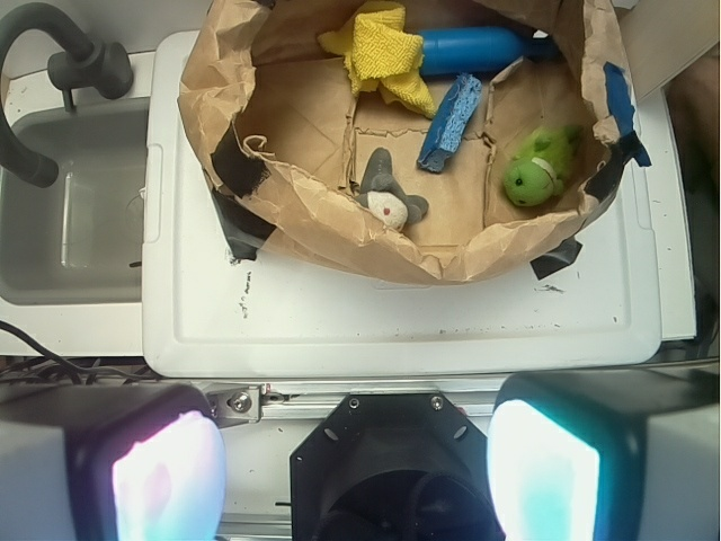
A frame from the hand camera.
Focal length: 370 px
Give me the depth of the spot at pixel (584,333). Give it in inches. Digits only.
10.6

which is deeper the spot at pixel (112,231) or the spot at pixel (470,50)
spot at pixel (112,231)

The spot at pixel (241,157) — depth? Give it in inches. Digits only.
6.6

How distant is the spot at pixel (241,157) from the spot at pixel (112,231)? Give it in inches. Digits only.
8.1

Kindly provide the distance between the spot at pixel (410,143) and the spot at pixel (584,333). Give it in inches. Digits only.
7.6

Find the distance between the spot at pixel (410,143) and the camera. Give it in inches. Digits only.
11.2

